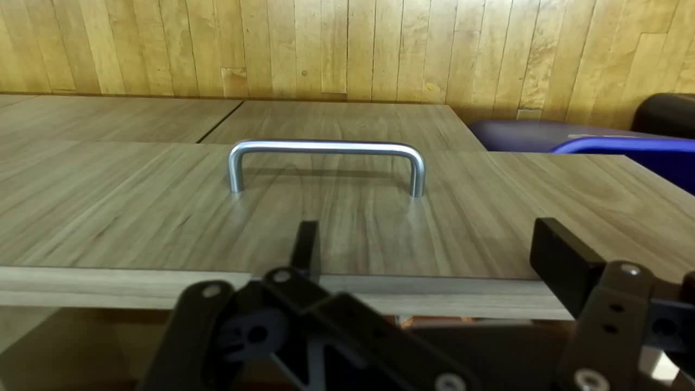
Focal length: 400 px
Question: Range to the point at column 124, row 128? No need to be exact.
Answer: Approx. 0.63 metres

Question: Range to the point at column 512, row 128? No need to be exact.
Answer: Approx. 0.74 metres

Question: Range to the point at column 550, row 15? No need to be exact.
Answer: Approx. 0.83 metres

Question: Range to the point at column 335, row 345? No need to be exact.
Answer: Approx. 0.09 metres

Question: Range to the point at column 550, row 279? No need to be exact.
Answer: Approx. 0.15 metres

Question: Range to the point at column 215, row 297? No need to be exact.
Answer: Approx. 0.11 metres

